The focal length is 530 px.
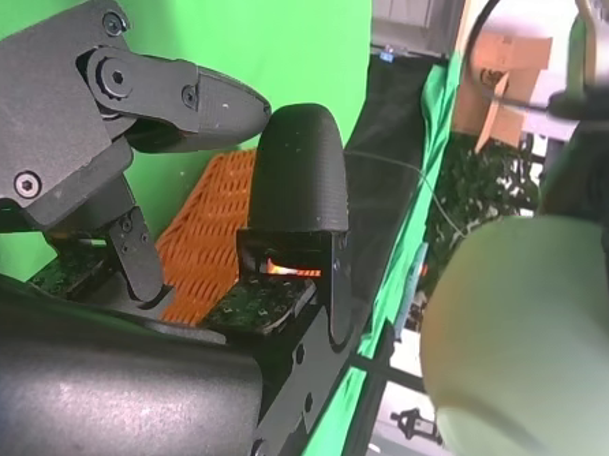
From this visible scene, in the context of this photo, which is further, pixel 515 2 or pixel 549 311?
pixel 515 2

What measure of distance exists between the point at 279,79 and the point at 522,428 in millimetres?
364

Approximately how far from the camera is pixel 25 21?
21.0 centimetres

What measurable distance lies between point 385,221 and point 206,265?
2.555 ft

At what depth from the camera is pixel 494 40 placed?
2.248 meters

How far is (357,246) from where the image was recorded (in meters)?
1.037

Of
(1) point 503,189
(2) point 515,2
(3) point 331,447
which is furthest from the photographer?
(1) point 503,189

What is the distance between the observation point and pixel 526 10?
222.4 centimetres

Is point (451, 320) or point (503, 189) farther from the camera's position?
point (503, 189)

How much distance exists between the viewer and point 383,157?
1.138m

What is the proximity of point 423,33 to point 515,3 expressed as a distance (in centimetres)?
40.2

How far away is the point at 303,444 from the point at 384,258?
37.2 centimetres

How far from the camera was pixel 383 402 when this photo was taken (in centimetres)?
144.8

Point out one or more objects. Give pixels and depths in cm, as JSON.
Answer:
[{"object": "bowl", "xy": [552, 376], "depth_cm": 24.8}]

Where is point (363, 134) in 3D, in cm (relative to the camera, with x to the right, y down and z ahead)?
(12.8, -20.3, 117.3)

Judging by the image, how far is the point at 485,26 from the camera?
2.320 metres

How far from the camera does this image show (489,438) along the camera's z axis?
0.268 m

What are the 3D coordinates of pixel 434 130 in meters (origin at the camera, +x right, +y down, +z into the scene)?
(0.284, -0.213, 1.187)
